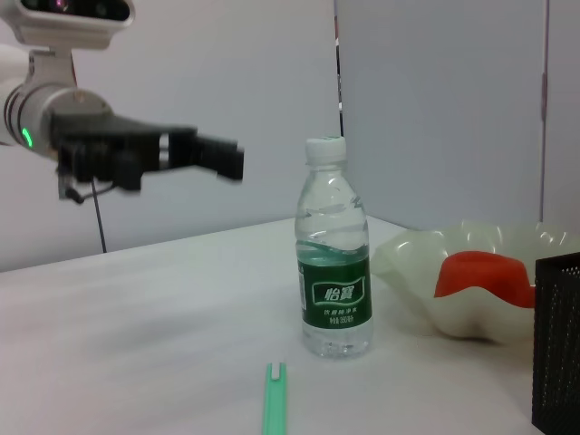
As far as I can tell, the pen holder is 31.6 cm from the camera.
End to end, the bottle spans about 17.7 cm.
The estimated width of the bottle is 5.8 cm.
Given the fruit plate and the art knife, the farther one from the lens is the fruit plate.
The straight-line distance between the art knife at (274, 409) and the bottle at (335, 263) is 11.7 cm.
